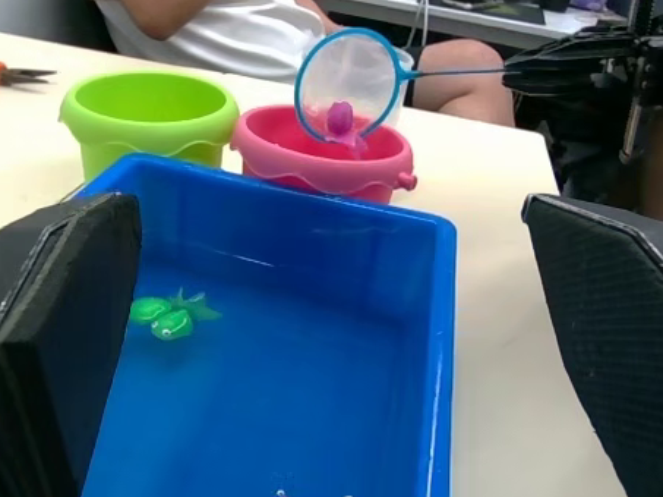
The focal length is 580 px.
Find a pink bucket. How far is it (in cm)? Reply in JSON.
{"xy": [280, 153], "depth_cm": 32.3}
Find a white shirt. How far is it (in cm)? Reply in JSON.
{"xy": [253, 31], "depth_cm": 88.5}
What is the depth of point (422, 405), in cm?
20.9
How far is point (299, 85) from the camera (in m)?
0.358
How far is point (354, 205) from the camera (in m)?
0.314
